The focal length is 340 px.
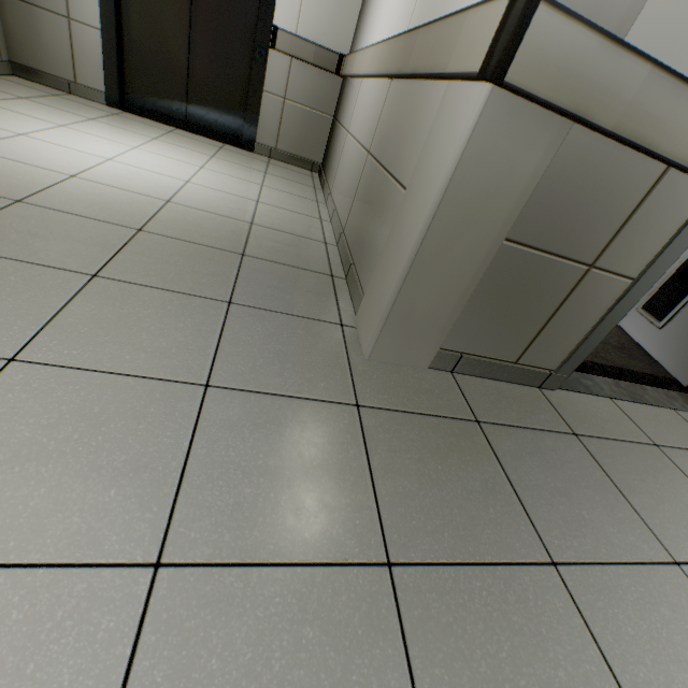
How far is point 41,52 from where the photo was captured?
328cm

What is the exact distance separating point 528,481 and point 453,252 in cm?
82

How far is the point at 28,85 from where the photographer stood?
3.25m

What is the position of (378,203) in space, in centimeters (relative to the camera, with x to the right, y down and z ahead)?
(17, -70, 171)

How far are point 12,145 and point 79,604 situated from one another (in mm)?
2650

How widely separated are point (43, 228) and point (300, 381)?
131cm

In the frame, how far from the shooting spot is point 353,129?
2.66 m

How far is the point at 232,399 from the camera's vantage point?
3.47 feet

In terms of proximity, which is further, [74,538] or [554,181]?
[554,181]

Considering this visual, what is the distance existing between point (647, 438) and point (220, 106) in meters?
4.68

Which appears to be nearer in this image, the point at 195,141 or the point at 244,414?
the point at 244,414

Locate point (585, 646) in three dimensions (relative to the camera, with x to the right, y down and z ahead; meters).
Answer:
(0.56, 0.71, 0.81)

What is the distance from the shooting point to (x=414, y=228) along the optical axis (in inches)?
46.8

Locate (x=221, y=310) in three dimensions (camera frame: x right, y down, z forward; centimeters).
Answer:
(-50, -14, 140)

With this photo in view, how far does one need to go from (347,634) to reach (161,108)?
15.8ft

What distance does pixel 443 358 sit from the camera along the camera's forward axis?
151 cm

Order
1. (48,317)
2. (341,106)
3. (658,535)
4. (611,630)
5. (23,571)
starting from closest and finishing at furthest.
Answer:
1. (23,571)
2. (611,630)
3. (48,317)
4. (658,535)
5. (341,106)

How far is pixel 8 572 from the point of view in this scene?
0.60m

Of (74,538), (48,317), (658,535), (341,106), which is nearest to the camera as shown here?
(74,538)

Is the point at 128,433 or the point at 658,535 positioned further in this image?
the point at 658,535

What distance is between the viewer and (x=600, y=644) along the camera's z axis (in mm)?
820

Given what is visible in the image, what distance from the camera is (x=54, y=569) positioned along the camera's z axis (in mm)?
625

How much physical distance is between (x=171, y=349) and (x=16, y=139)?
219 cm
